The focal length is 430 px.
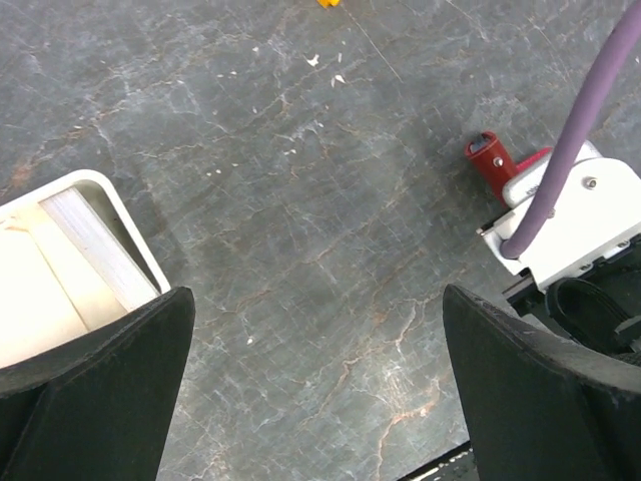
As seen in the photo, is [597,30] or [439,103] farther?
[597,30]

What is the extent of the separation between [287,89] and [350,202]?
102mm

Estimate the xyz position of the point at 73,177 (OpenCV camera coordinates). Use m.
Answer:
(-0.144, -0.036, 0.251)

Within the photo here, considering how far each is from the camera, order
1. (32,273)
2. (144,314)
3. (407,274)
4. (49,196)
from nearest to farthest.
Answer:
1. (144,314)
2. (49,196)
3. (32,273)
4. (407,274)

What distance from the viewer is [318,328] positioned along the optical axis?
0.348 m

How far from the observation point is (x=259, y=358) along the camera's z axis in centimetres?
33.7

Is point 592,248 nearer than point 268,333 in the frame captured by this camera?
Yes

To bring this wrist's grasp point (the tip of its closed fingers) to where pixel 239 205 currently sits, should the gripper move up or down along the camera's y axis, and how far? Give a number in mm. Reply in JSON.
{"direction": "up", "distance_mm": 46}

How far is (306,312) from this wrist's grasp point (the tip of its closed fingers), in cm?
20.0

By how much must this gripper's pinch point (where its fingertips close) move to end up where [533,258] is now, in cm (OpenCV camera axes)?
(11.7, -1.0, 8.4)

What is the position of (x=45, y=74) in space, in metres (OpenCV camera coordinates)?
(-0.194, -0.117, 0.303)

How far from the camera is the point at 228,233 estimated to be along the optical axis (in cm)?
33.2

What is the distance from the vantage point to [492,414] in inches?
4.20

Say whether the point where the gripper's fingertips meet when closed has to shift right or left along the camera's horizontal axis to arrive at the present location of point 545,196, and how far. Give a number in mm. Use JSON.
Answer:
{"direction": "right", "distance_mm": 102}

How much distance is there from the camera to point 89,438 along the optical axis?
82mm

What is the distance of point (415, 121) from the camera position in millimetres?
369

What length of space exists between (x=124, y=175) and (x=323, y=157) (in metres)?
0.150

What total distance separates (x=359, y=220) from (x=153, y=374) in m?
0.260

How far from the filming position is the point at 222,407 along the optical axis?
0.330 metres

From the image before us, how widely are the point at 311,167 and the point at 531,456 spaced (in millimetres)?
284

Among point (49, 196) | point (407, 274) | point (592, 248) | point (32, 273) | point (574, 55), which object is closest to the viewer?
point (592, 248)

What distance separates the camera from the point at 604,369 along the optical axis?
3.08 inches

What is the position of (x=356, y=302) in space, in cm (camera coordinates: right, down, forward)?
(2.9, 5.1, 35.5)

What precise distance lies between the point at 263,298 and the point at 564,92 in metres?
0.337

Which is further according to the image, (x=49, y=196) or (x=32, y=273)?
(x=32, y=273)

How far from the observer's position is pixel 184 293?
0.141 m
